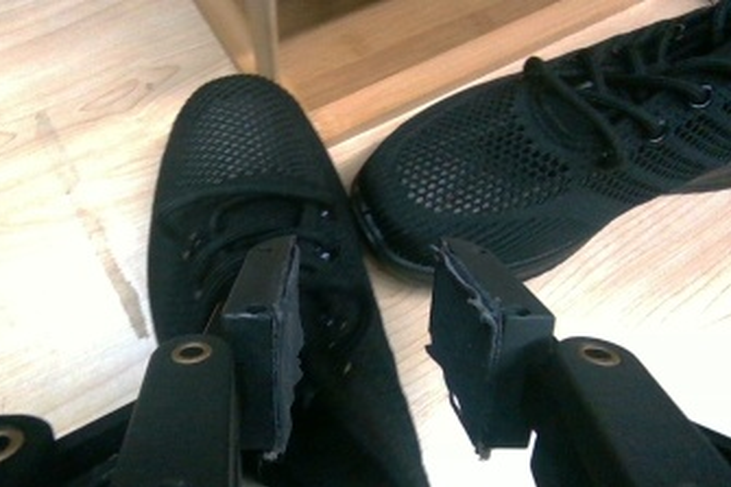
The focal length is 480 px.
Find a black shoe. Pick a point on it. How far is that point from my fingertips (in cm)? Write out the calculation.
Where the fingertips would meet: at (363, 293), depth ≈ 11.4 cm
Black shoe: at (633, 121), depth ≈ 18.6 cm
Ahead = object depth − fingertip depth = 18.6 − 11.4 = 7.2 cm
Right of the fingertips ≈ 11.4 cm
Down from the fingertips ≈ -6.4 cm
Straight-line distance = √(ahead² + right² + down²) = √(7.2² + 11.4² + (-6.4)²) = 14.9 cm
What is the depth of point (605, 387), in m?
0.065
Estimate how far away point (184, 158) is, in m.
0.197
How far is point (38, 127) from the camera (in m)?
0.270
